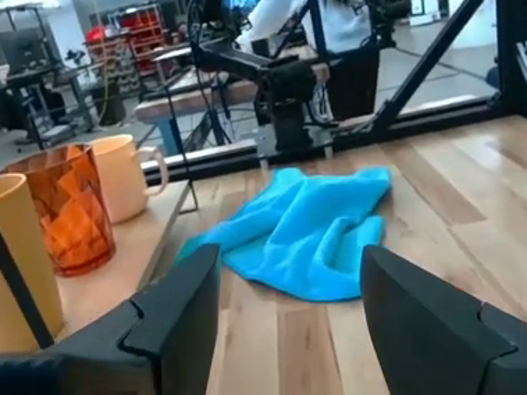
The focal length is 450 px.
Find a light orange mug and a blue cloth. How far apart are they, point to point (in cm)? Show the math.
Light orange mug: at (123, 180), depth ≈ 53.6 cm
Blue cloth: at (296, 235), depth ≈ 48.1 cm
Offset across the image ≈ 21.1 cm
Depth offset = 53.6 - 48.1 = 5.5 cm
Total distance = sqrt(offset across the image^2 + depth offset^2) = sqrt(21.1^2 + 5.5^2) = 21.8 cm
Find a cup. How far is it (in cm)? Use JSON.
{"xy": [57, 170], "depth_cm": 40.8}
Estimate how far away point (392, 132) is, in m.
0.750
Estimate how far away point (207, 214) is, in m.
0.634
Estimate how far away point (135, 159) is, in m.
0.549
